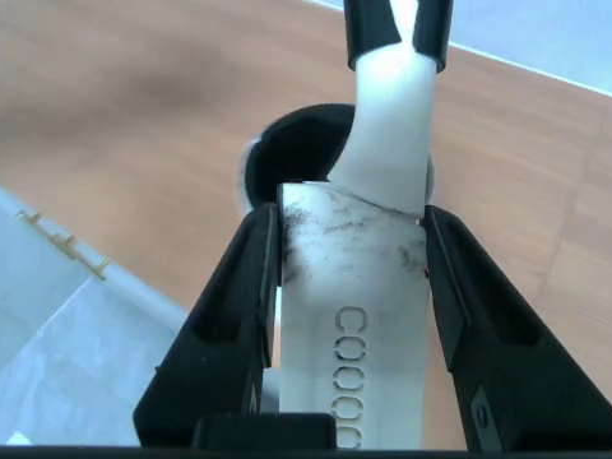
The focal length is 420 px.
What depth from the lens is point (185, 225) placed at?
0.510 metres

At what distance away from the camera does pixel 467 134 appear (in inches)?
21.87

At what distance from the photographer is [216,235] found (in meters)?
0.499

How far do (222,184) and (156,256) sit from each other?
0.406 feet

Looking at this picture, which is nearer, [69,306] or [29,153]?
[29,153]

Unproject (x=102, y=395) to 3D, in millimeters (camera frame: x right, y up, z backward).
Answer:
(-558, -459, -1160)

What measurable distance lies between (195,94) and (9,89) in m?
0.324

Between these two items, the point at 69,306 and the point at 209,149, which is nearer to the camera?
the point at 209,149

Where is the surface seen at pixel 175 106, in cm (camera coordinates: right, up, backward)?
(-19.7, 18.7, -63.7)

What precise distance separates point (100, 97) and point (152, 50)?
0.439 ft

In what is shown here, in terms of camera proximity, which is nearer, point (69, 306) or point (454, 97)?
point (454, 97)

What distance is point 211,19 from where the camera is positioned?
772 millimetres

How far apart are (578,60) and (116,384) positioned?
127.7 centimetres

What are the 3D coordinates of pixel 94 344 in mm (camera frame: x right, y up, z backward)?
(-617, -338, -1237)

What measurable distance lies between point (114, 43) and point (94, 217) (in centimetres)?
39.4

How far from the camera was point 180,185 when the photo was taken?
547 mm

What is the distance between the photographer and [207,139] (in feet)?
1.942

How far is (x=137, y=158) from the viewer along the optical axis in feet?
1.910

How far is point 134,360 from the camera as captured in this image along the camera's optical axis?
120.1 centimetres

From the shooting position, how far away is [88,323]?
4.179ft

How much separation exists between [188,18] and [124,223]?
467mm
